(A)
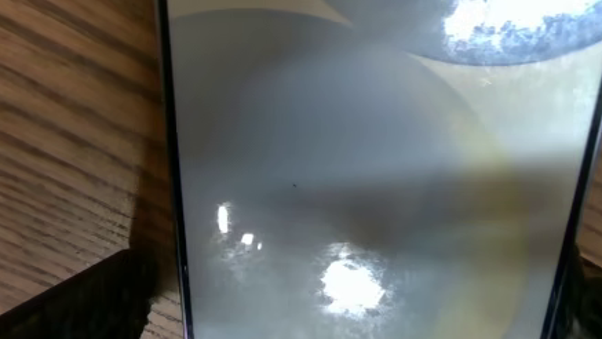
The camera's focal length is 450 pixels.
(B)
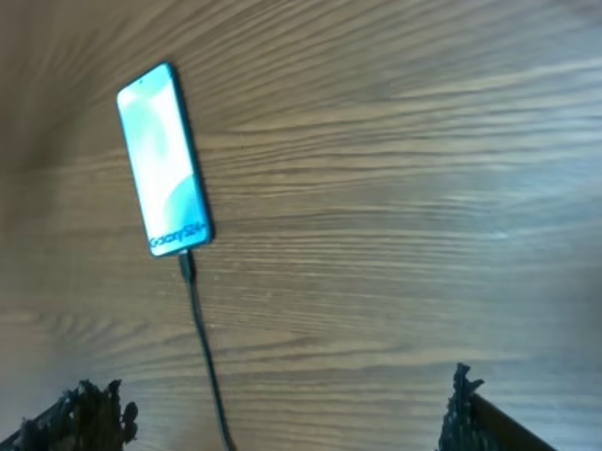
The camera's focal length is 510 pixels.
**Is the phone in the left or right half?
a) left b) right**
a

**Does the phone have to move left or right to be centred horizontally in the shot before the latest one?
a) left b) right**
a

